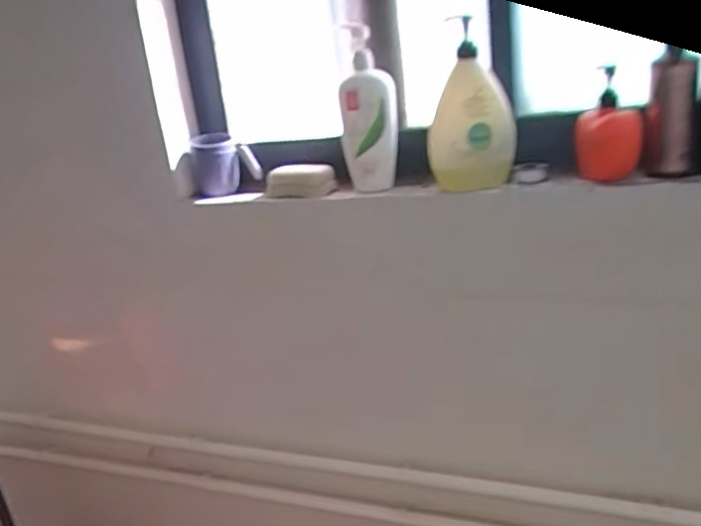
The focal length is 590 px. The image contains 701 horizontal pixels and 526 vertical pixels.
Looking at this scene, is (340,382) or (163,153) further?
(340,382)

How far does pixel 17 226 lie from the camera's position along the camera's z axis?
1.38 metres

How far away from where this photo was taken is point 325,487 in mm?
1173

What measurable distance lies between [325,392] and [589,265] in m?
0.63

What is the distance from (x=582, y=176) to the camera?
2.861ft

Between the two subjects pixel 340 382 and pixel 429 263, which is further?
pixel 340 382

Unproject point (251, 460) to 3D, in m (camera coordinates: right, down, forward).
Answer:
(-0.203, 0.405, 1.214)

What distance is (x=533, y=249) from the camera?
3.111 ft

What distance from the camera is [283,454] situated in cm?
118.6

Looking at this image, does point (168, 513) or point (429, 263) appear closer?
point (429, 263)

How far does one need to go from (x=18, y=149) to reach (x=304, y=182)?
732 millimetres

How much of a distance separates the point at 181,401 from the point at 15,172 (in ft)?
2.15

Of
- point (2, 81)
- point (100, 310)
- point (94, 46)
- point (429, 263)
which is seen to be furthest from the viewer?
point (100, 310)

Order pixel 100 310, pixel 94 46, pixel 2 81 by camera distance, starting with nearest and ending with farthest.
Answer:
pixel 94 46 → pixel 2 81 → pixel 100 310

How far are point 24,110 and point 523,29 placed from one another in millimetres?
1040

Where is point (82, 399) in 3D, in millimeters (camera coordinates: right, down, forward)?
(-682, 348, 1504)

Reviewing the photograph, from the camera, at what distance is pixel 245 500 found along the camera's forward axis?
126.8cm

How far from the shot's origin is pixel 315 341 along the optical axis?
1232mm

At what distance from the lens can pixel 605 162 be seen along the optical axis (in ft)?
2.79

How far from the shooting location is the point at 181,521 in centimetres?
136.7

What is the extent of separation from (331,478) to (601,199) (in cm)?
71.9

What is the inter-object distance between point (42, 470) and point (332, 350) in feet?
2.67

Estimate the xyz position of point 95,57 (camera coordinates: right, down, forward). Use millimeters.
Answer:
(-500, -405, 1160)
